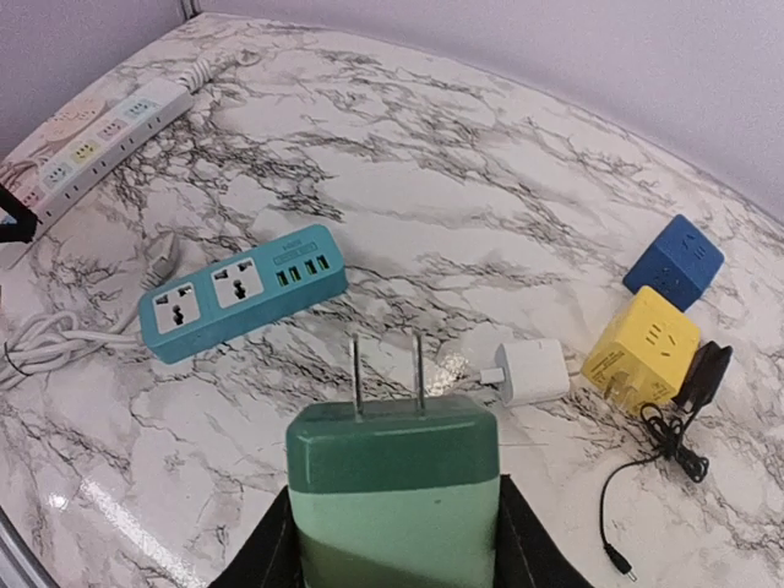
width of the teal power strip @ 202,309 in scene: 5 cm
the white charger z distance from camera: 26 cm
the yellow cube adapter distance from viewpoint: 23 cm
